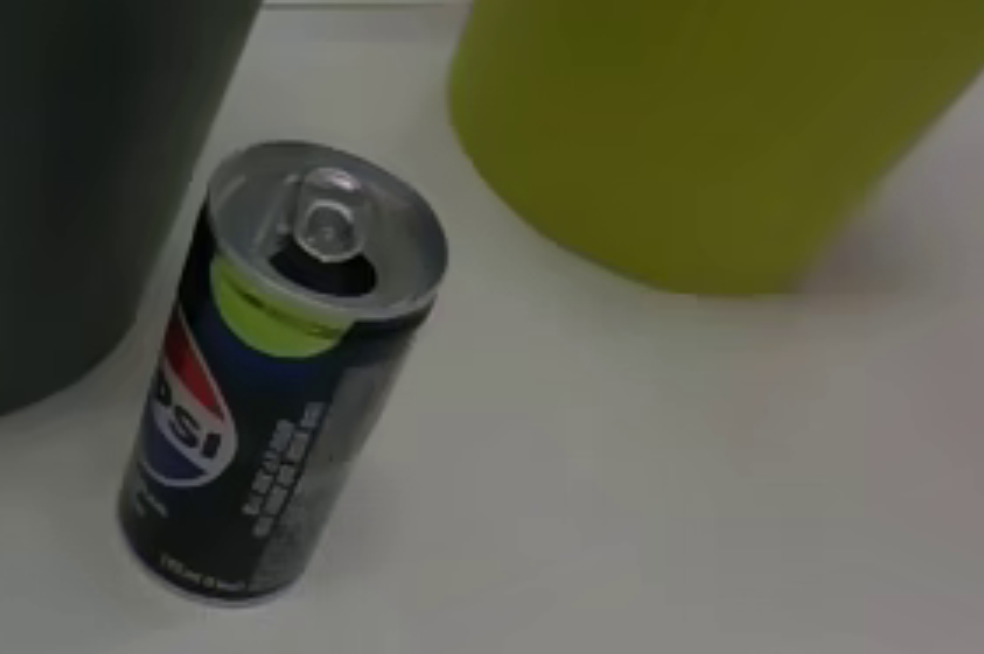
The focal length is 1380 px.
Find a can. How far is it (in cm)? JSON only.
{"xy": [292, 313], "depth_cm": 27.2}
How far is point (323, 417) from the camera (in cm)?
29.4
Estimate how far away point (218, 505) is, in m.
0.318
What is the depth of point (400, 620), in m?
0.361
